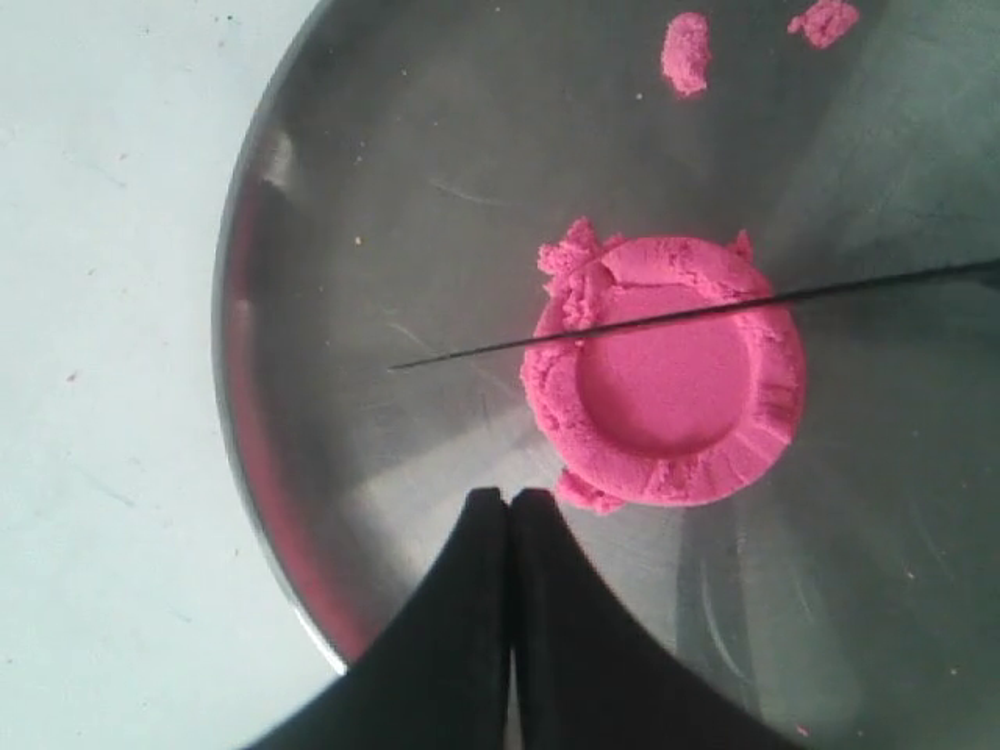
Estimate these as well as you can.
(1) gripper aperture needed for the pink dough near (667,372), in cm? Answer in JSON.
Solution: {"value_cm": 6.4}
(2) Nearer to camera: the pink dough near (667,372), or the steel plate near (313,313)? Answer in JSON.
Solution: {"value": "pink dough"}
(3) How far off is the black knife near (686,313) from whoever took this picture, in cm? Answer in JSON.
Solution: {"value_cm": 17.6}
